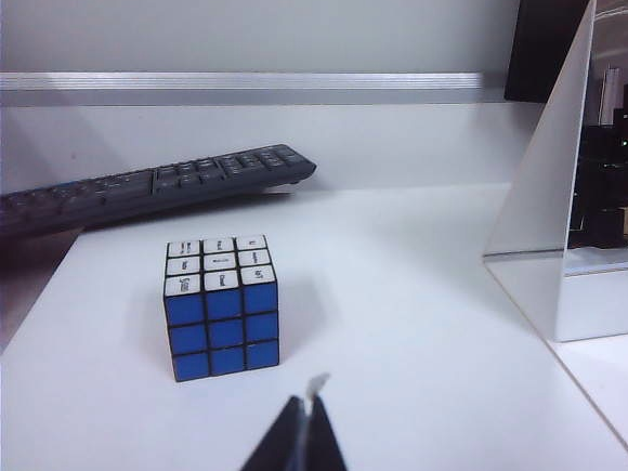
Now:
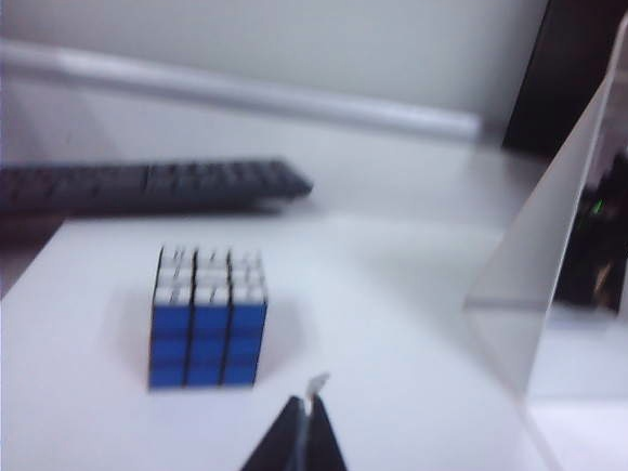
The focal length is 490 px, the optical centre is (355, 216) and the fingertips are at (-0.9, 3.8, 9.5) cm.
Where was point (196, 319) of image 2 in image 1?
[209, 309]
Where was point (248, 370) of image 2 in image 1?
[271, 351]
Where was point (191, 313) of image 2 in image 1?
[202, 303]
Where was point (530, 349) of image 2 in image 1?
[553, 293]
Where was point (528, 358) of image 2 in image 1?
[551, 301]
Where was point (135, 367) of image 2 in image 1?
[161, 360]
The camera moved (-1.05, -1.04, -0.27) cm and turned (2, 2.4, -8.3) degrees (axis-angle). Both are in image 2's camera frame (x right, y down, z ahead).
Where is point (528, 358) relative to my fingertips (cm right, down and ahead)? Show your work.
In image 1: (551, 301)
Lens distortion: small
Corrected for the turn = (551, 301) rotated by (-2, -2.4, 8.3) degrees = (514, 343)
Shift in y = 343 - 358 = -15 px
Pixels from centre = 343 - 216 = 127 px
Depth = (focal length * move down - pixels from centre * move ahead) / shift = (490 * (-1.04) - 127 * (-0.27)) / (-15) = (-509.6 - (-34.29)) / (-15) = -475.31 / (-15) = 31.7 cm
Right of the camera = (x - centre x) * depth / focal length = (528 - 355) * 31.7 / 490 = 11.2 cm
Down from the camera = (y - centre y) * depth / focal length = (358 - 216) * 31.7 / 490 = 9.2 cm
From the fingertips = (right, down, depth) - fingertips = (11.2, 9.2, 31.7) - (-0.9, 3.8, 9.5) = (12.1, 5.4, 22.2) cm
If I closed now, would that point be between the fingertips? no
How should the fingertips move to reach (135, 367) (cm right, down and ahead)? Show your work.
In image 1: (161, 360)
Lens distortion: small
Corrected for the turn = (161, 360) rotated by (-2, -2.4, 8.3) degrees = (114, 350)
Shift in x = 114 - 135 = -21 px
Pixels from centre = 114 - 355 = -241 px
Depth = (focal length * move right - pixels from centre * move ahead) / shift = (490 * (-1.05) - (-241) * (-0.27)) / (-21) = (-514.5 - 65.07) / (-21) = -579.57 / (-21) = 27.6 cm
Right of the camera = (x - centre x) * depth / focal length = (135 - 355) * 27.6 / 490 = -12.4 cm
Down from the camera = (y - centre y) * depth / focal length = (367 - 216) * 27.6 / 490 = 8.5 cm
From the fingertips = (right, down, depth) - fingertips = (-12.4, 8.5, 27.6) - (-0.9, 3.8, 9.5) = (-11.5, 4.7, 18.1) cm
If I closed now, would that point be between the fingertips? no
